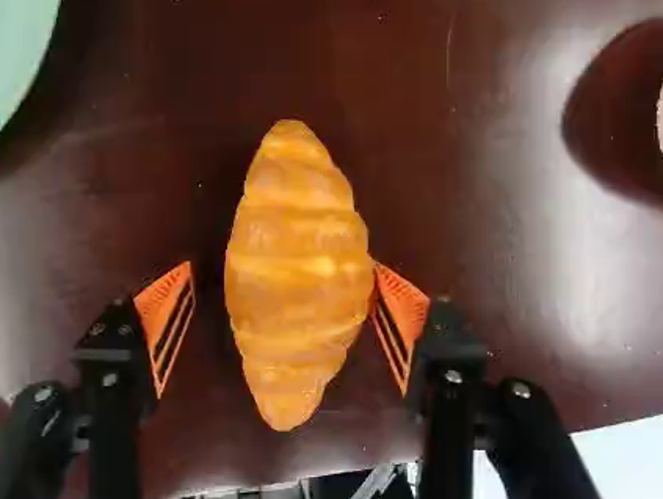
Q1. Let me know whether the surface at (552, 276) is farther from the camera than 10 centimetres. (yes/no)
A1. Yes.

Q2. Let me know whether the surface at (204, 418) is farther from the camera than 40 centimetres. (yes/no)
A2. No.

Q3. Let me know whether the surface at (334, 261) is farther from the camera than 6.6 centimetres. (yes/no)
A3. Yes.

Q4. Let me know whether the surface at (190, 297) is farther from the camera than 10 centimetres. (yes/no)
A4. Yes.

Q5. Let me know whether the surface at (163, 264) is farther from the camera than 9.2 centimetres. (yes/no)
A5. Yes.

